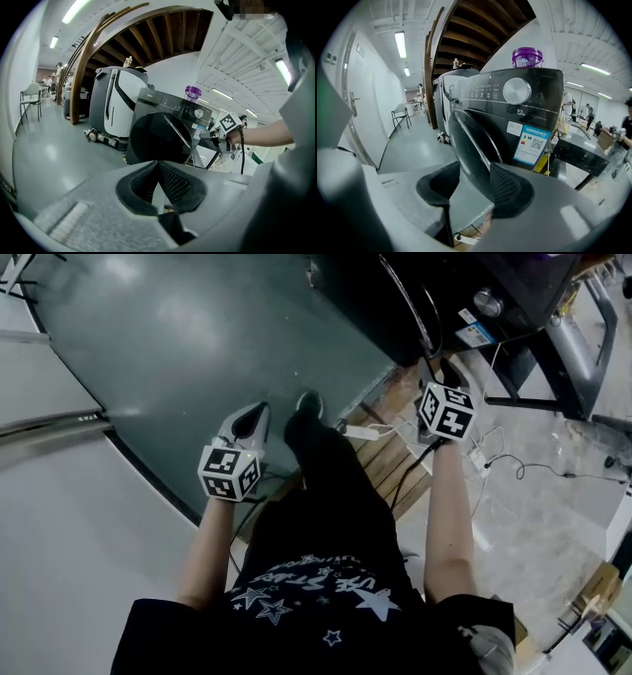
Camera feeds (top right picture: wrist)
Depth reading at the round door located at (474,132)? Round it.
10 inches.

the depth at point (485,79)? Round it.
9 inches.

If you stretched a string from point (438,74) straight to the round door located at (474,132), how long would it be? Round it.
73 inches.

How far off is point (526,167) from whoever took this picture? Round it.
7 inches.

Estimate depth: point (508,102). Round it.
7 inches.

I need to know if point (438,74) is closer than 20 inches to the camera. (yes/no)
No.

between point (528,124) and point (446,111) which is further from camera
Point (446,111).

